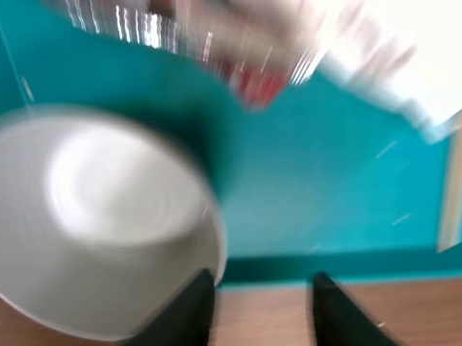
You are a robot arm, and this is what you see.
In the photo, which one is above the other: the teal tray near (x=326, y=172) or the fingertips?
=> the teal tray near (x=326, y=172)
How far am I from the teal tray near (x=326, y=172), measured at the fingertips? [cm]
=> 9.8
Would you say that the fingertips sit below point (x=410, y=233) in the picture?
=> yes
